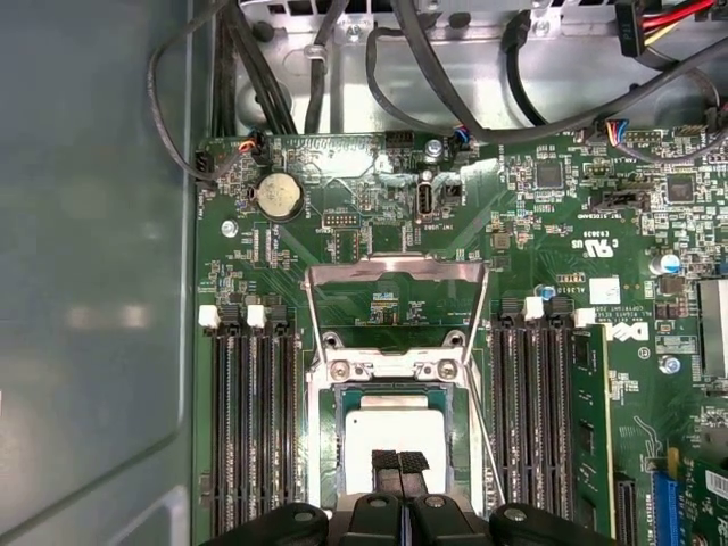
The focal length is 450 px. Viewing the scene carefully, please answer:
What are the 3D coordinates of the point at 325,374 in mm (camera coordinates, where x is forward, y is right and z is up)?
(198, -17, -42)

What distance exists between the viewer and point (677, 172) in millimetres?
201

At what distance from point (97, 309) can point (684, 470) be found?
0.224 m

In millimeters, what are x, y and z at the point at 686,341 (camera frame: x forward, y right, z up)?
(195, 142, -28)

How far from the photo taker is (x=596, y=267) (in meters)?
0.200

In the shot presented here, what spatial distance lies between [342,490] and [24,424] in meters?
0.124

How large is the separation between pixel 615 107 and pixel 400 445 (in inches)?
6.76

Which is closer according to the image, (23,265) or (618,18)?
(23,265)

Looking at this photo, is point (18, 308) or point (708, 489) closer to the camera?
point (18, 308)

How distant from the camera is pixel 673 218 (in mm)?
200

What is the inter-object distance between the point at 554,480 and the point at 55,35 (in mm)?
237

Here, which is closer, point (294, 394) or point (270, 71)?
point (294, 394)

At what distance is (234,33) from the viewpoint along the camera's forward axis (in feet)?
0.718

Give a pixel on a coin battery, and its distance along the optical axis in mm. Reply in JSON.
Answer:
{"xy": [279, 196], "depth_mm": 202}

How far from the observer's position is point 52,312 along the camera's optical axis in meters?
0.121

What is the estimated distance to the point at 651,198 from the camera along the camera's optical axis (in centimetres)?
20.1

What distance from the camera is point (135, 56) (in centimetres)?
16.5

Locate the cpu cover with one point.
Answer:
(398, 265)

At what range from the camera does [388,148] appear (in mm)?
208
